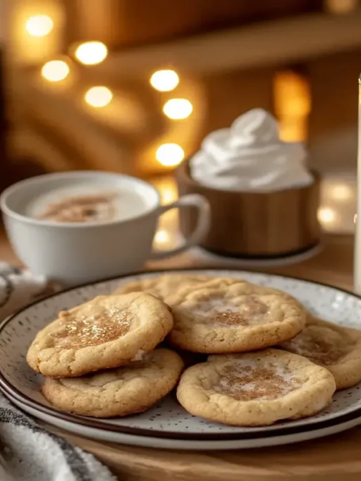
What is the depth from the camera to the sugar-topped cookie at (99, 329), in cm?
92.7
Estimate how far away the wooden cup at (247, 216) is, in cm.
113.5
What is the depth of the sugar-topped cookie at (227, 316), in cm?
94.6
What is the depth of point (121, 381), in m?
0.905
